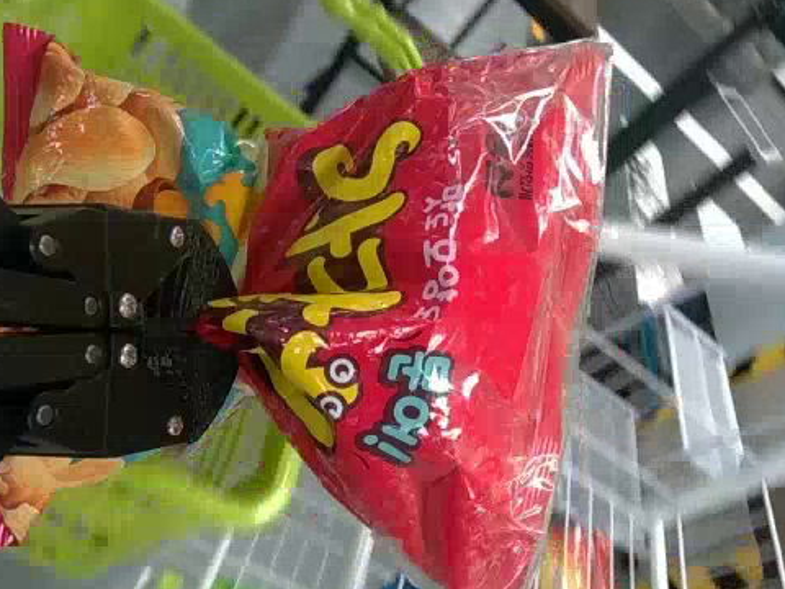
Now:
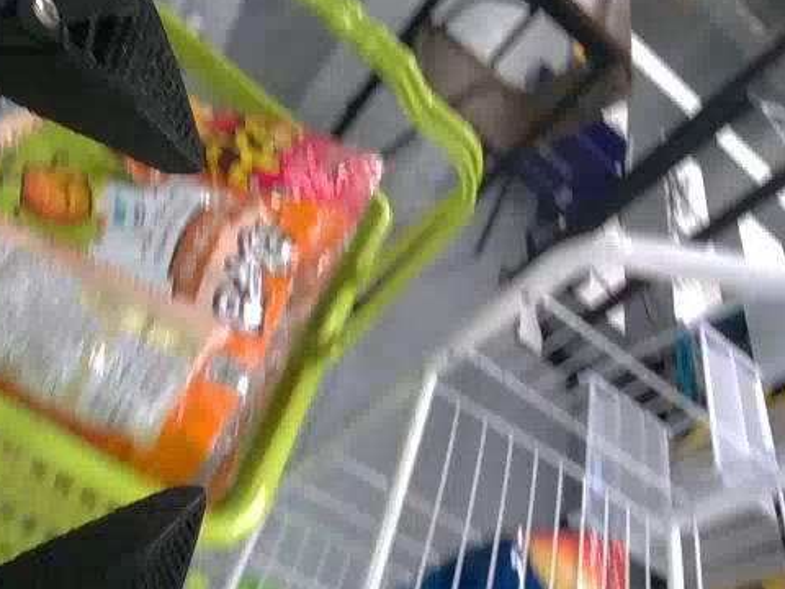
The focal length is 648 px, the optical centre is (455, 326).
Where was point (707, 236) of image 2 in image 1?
[668, 220]
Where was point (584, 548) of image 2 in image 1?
[569, 543]
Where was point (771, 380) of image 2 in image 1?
[733, 359]
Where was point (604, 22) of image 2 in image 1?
[568, 5]
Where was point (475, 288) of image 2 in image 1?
hidden
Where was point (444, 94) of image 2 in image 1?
hidden
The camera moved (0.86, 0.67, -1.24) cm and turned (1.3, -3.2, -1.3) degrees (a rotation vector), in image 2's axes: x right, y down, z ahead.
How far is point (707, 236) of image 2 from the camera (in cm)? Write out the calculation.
Same point in image 1: (668, 220)
Lens distortion: small
Without the rotation = (668, 220) rotated by (-1.3, 3.2, 1.3) degrees = (710, 238)
Disparity in x = 710 - 707 = 3 px, too small to triangulate
Depth: about 195.7 cm
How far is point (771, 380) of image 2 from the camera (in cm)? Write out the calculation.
Same point in image 1: (733, 359)
Lens distortion: small
Without the rotation = (733, 359) rotated by (-1.3, 3.2, 1.3) degrees = (776, 382)
Disparity in x = 776 - 771 = 5 px, too small to triangulate
Depth: about 197.4 cm
